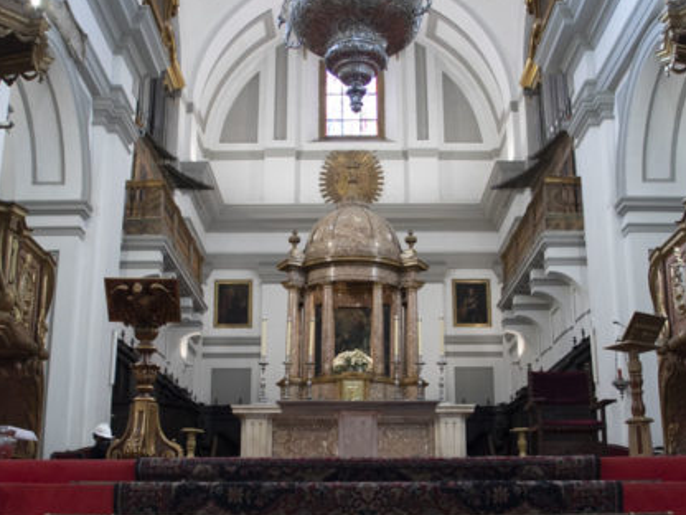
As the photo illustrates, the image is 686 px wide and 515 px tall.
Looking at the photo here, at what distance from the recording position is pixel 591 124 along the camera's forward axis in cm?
1045

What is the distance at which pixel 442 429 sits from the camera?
1071 centimetres

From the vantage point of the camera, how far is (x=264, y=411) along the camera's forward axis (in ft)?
35.8

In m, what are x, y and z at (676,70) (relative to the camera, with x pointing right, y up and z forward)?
(2.46, 1.37, 6.54)

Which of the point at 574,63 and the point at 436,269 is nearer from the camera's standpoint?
the point at 574,63

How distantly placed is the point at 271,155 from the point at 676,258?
41.1ft

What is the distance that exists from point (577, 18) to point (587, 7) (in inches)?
11.1

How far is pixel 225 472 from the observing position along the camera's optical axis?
178 inches

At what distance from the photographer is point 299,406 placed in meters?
10.9

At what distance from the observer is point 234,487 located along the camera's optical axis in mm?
3835

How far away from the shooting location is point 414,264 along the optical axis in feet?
46.4

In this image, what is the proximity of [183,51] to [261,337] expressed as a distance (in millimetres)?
5433

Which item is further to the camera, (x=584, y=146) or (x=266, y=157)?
(x=266, y=157)

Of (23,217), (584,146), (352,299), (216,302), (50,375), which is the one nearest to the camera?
(23,217)

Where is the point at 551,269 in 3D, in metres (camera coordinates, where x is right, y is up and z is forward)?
(2.79, -0.17, 11.79)

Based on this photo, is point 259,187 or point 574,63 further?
point 259,187

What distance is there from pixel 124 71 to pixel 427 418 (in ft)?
19.0

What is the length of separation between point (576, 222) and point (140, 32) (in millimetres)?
6113

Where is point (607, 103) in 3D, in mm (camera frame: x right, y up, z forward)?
(3022, 1753, 10131)

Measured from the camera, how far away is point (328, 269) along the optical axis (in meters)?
14.0

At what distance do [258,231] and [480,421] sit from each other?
5.91m

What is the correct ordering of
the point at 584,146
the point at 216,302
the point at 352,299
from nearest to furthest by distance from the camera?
the point at 584,146 → the point at 352,299 → the point at 216,302

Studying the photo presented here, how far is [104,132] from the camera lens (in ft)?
34.3
